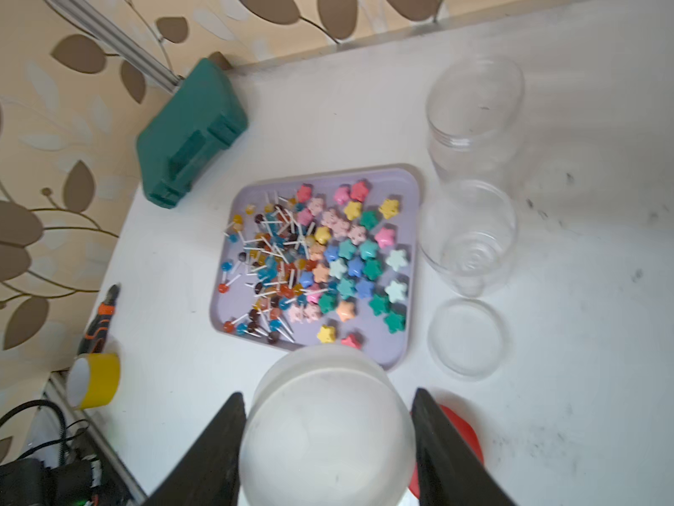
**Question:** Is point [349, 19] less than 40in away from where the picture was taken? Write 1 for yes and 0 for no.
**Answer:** 1

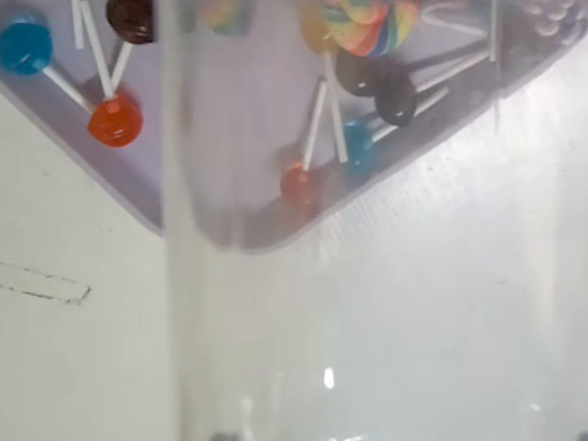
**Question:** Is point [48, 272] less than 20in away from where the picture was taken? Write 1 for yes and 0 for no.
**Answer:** 1

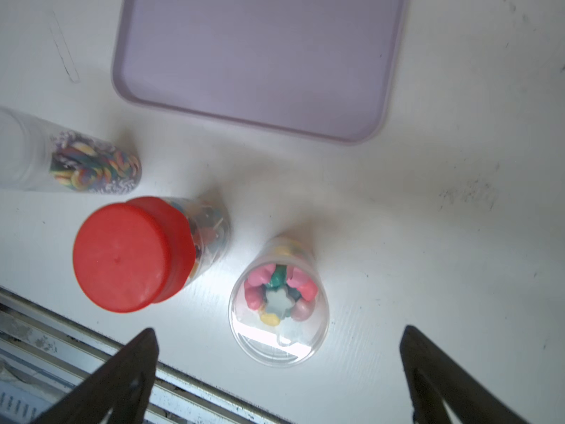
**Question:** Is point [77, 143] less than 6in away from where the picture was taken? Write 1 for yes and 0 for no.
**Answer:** 0

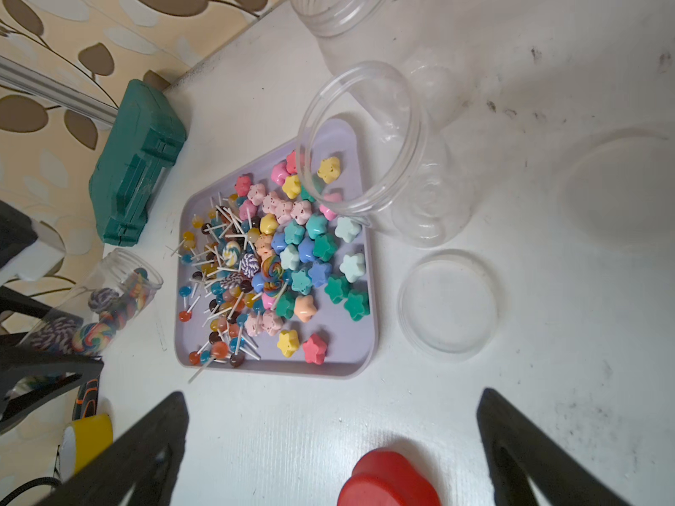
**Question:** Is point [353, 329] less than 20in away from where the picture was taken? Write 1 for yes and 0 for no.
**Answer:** 1

